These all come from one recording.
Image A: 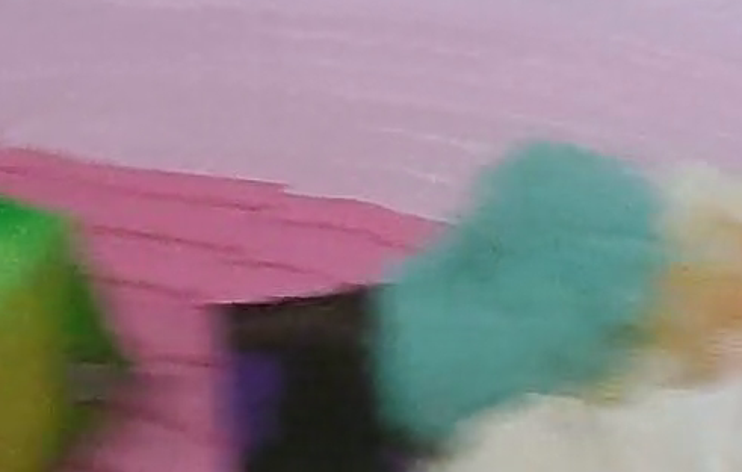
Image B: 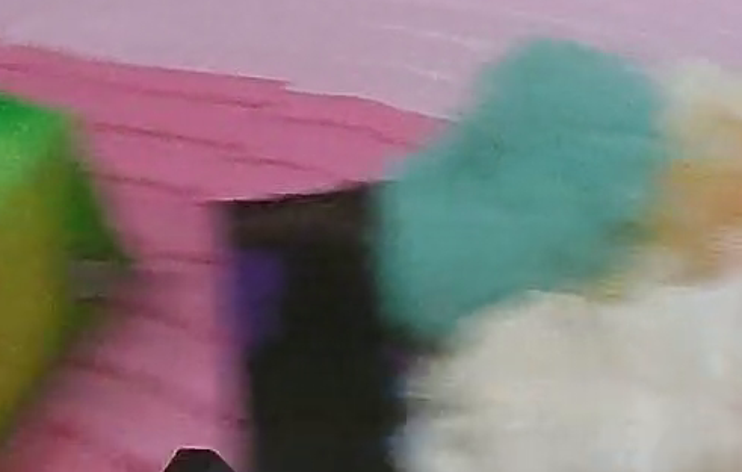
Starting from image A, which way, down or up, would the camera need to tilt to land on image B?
Down.
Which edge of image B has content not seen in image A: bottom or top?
Bottom.
